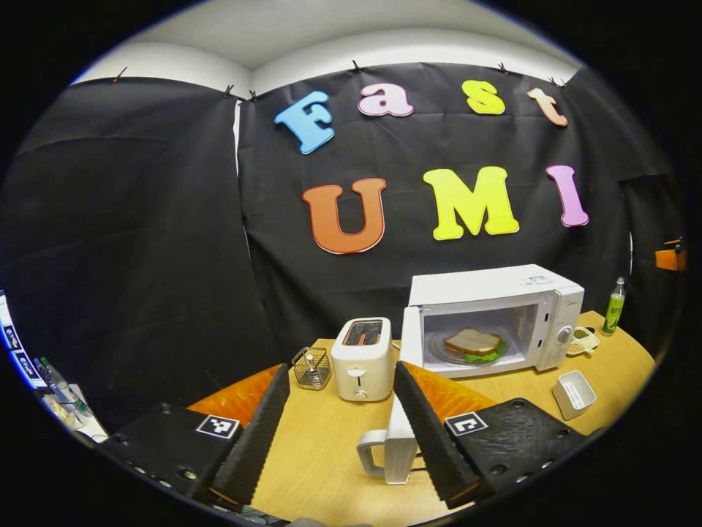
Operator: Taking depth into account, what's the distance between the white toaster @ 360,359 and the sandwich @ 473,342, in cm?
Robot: 28.7 cm
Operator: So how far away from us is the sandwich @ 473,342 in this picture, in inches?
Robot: 18.8 in
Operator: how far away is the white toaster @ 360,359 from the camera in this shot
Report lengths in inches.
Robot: 16.0 in
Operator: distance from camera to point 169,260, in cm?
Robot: 55.6 cm
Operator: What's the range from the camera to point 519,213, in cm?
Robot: 66.3 cm
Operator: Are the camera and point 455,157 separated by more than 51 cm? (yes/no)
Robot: yes
